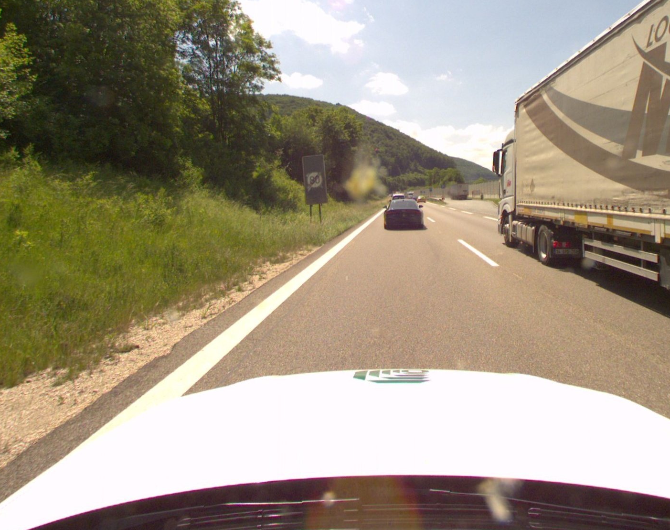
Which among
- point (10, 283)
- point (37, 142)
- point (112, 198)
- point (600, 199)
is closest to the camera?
point (600, 199)

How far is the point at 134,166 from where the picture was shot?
22.7m

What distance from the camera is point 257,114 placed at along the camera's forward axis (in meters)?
33.9

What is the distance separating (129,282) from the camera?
29.7 feet

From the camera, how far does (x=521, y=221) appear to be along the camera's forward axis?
463 inches

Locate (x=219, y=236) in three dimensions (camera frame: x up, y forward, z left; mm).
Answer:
(934, 14745, 3427)

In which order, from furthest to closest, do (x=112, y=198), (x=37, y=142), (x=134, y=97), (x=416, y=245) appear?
1. (x=134, y=97)
2. (x=37, y=142)
3. (x=416, y=245)
4. (x=112, y=198)

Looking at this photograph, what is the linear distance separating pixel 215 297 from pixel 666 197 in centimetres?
670

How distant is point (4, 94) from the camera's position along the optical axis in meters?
13.1

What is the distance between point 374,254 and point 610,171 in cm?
680

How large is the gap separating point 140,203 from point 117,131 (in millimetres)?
6577

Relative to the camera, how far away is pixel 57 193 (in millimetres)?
12591

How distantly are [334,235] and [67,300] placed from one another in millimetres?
11601

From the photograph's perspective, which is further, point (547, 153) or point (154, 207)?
point (154, 207)

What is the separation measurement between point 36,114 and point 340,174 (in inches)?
2017

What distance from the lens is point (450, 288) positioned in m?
7.47

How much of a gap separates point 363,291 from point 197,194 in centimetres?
1263

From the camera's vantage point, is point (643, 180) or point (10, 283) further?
point (10, 283)

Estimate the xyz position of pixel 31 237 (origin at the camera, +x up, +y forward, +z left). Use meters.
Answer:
(0.59, 9.63, 5.75)

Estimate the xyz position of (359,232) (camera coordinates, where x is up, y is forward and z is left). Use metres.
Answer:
(1.45, 20.38, -1.22)

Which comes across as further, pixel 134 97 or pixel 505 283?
pixel 134 97

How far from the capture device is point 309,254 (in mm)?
12810

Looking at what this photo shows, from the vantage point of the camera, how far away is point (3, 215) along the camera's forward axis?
34.1ft
